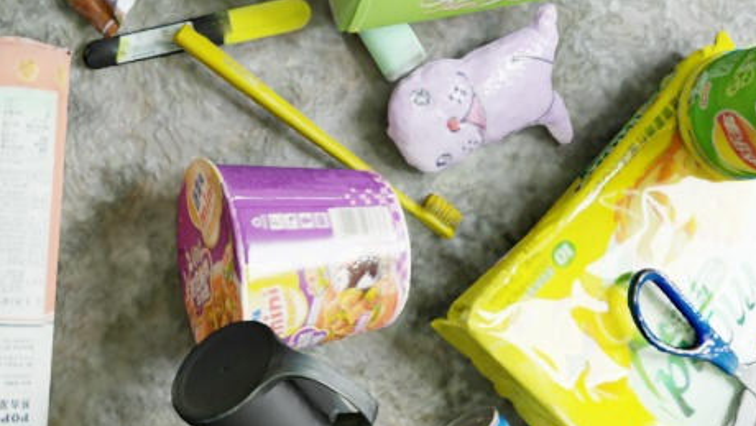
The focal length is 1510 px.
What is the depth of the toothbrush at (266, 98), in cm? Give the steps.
Opposite edges: (179, 28), (455, 227)
Actual size parallel to the image plane ~ 18.4 cm
Apparent size = sqrt((455 - 179)**2 + (227 - 28)**2) = 340 px
Distance from the camera = focal length * actual size / apparent size = 1510 * 18.4 / 340 = 81.7 cm
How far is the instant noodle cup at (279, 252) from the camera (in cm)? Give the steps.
Opposite edges: (177, 252), (411, 252)
Actual size parallel to the image plane ~ 12.2 cm
Apparent size = 411 - 177 = 234 px
Distance from the camera = focal length * actual size / apparent size = 1510 * 12.2 / 234 = 78.7 cm
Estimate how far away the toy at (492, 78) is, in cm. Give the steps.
Opposite edges: (387, 112), (553, 75)
Actual size parallel to the image plane ~ 9.3 cm
Apparent size = sqrt((553 - 387)**2 + (112 - 75)**2) = 170 px
Distance from the camera = focal length * actual size / apparent size = 1510 * 9.3 / 170 = 82.6 cm
